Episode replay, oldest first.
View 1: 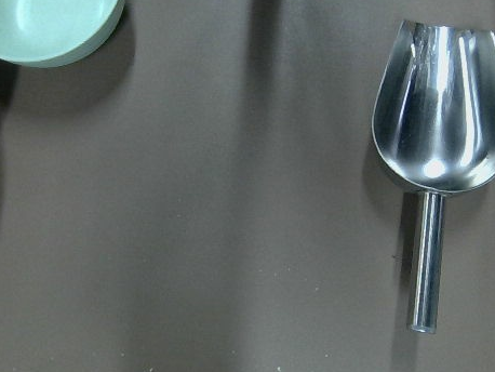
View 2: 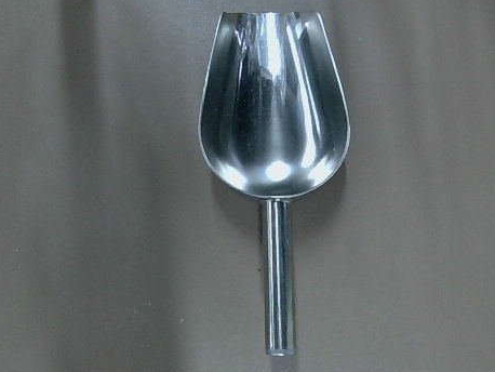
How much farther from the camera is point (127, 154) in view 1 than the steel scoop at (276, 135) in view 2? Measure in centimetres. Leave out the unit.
6.8
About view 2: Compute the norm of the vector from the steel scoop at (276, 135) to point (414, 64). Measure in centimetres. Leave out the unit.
12.0
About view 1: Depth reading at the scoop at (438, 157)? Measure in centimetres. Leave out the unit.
35.7
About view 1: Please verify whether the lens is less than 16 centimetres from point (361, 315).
nope
